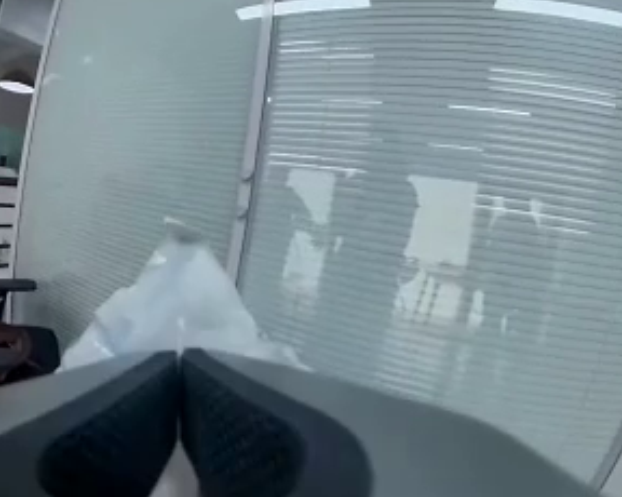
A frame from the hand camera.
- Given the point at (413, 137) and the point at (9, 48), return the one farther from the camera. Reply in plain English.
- Of the point at (413, 137) and the point at (9, 48), the more distant from the viewpoint is the point at (9, 48).
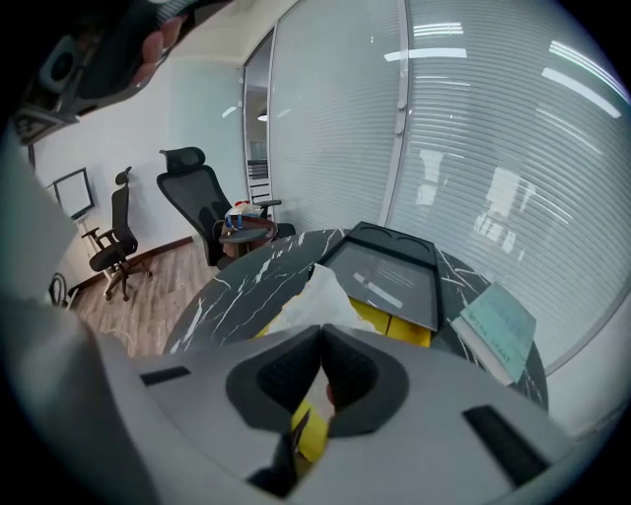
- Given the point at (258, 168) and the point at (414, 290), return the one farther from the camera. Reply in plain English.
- Of the point at (258, 168) and the point at (414, 290), the more distant from the viewpoint is the point at (258, 168).
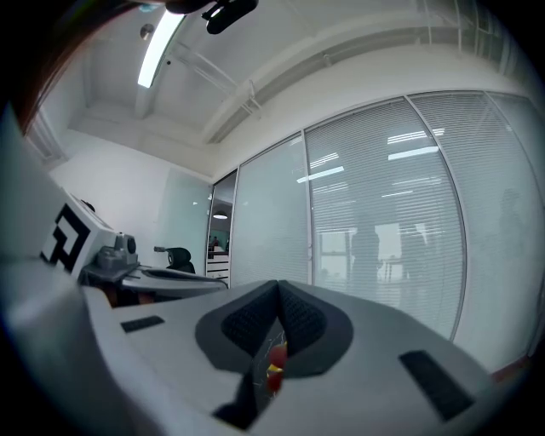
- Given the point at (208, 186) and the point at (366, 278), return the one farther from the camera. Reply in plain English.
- Of the point at (208, 186) and the point at (366, 278), the more distant from the viewpoint is the point at (208, 186).
